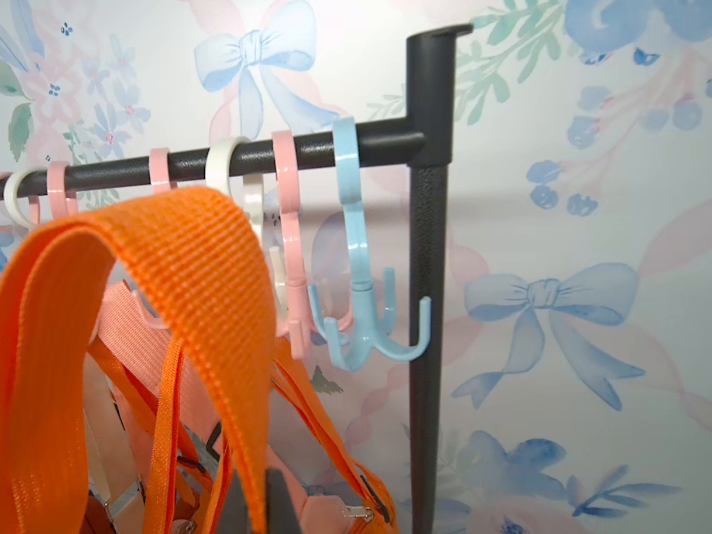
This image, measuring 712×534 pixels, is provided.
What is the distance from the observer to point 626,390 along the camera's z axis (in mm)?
476

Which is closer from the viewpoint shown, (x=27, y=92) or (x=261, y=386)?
(x=261, y=386)

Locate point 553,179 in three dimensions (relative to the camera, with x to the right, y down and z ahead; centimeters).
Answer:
(17.6, -7.6, 41.9)

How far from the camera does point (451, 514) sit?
0.569 meters

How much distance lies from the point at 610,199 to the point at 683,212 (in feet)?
0.173

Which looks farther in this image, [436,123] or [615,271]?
[615,271]

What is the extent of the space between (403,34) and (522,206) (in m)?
0.193

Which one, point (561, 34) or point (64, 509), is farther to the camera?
point (561, 34)

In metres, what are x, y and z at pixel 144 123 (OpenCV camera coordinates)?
(-0.267, -0.171, 0.450)

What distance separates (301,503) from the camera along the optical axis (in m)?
0.382

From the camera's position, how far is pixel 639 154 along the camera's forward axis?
15.87 inches

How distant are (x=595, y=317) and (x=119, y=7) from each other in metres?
0.606

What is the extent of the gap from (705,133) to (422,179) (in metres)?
0.325

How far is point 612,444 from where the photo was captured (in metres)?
0.499

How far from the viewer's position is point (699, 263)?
42.6 cm

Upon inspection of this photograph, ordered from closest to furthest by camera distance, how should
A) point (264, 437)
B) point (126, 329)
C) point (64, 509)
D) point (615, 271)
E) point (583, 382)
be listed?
point (264, 437) → point (64, 509) → point (126, 329) → point (615, 271) → point (583, 382)

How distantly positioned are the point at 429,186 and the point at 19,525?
22.5cm

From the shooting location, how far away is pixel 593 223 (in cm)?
42.7

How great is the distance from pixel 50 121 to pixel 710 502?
0.876 metres

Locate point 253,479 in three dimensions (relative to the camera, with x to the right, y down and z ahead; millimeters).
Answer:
(-20, 38, 73)

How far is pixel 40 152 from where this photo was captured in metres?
0.479

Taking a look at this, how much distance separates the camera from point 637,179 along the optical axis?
1.346 feet

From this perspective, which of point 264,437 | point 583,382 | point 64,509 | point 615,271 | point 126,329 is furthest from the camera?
point 583,382
